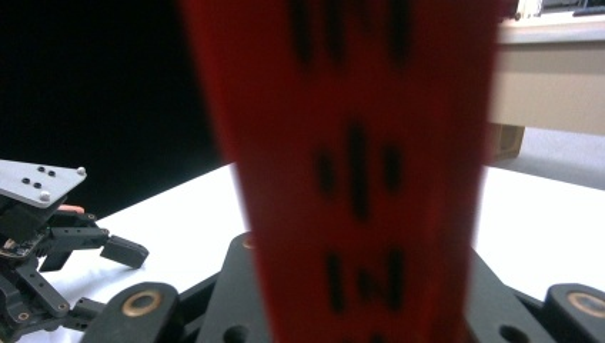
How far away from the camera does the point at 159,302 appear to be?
0.063 meters

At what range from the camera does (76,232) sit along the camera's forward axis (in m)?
0.277

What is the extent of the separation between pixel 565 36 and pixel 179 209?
1.452 metres

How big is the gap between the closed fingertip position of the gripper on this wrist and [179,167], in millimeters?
1200

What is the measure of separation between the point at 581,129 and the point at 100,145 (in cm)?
177.5

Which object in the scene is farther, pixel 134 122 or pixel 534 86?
pixel 534 86

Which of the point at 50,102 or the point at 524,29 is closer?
the point at 50,102

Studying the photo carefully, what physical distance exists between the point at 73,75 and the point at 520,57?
1.625m

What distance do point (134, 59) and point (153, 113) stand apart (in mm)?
185

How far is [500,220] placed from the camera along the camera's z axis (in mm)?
315

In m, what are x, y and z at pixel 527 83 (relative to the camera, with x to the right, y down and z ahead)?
(0.935, -0.365, 1.277)

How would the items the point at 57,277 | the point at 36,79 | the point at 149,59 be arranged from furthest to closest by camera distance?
the point at 149,59
the point at 36,79
the point at 57,277

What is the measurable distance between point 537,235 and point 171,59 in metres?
1.165

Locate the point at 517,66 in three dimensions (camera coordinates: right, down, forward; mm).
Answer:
(894, -436, 1279)

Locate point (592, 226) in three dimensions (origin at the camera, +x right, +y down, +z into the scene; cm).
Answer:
(27.7, 5.2, 29.4)

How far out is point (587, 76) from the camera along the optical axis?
3.745 feet

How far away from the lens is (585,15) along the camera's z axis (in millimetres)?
1258

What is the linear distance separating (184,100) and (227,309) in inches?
48.22

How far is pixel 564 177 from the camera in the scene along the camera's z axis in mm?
1516

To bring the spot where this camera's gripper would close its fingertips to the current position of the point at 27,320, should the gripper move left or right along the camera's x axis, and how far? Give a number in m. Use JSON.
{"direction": "left", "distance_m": 0.187}

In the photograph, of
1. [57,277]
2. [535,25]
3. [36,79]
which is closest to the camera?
[57,277]

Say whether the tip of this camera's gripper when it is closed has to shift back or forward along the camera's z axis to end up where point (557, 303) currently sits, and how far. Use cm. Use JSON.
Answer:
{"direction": "back", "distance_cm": 5.0}

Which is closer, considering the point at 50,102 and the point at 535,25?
the point at 50,102

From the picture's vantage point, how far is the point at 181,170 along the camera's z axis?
1.220m

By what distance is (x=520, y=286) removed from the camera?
0.242 meters

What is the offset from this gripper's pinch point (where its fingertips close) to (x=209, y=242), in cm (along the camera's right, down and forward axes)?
(-11.2, 7.2, 23.1)

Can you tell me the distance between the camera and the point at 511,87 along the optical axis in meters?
1.324
